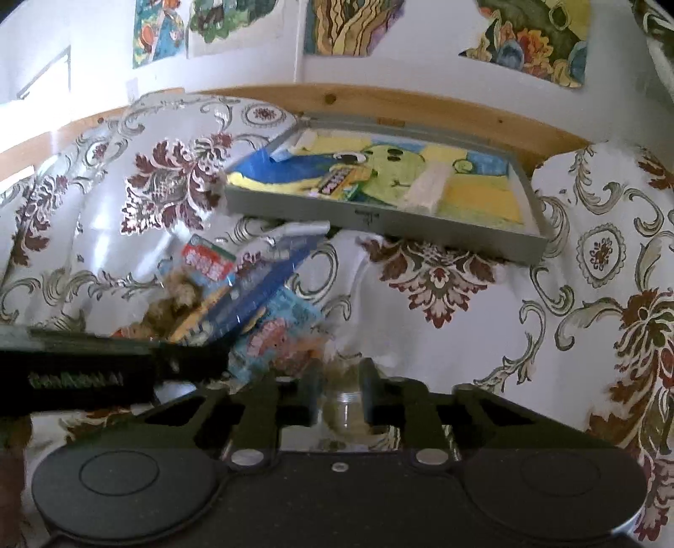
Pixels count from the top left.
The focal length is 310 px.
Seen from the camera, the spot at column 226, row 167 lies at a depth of 38cm.
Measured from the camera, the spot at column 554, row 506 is 3cm away.
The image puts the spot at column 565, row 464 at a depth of 4cm.
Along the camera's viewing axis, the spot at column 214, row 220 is 37cm out.
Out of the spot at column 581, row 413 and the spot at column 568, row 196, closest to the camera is the spot at column 581, row 413.
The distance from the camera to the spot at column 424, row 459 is 5cm.
